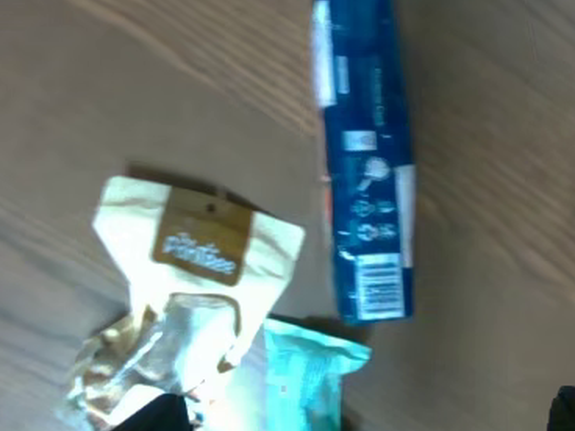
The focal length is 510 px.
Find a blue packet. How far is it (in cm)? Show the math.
Pixel: (353, 25)
Endpoints: (325, 144), (409, 135)
Size in the image = sqrt((409 - 325)^2 + (144 - 135)^2) = 84 px
Actual size ≈ 6.1 cm
Depth = focal length * actual size / size in the image = 510 * 6.1 / 84 = 37.0 cm
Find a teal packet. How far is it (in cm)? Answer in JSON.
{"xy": [310, 358], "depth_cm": 39.2}
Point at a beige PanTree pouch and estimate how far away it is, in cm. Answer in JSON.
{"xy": [205, 252], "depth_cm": 37.9}
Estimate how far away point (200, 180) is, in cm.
41.7
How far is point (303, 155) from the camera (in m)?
0.42
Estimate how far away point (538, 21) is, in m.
0.45
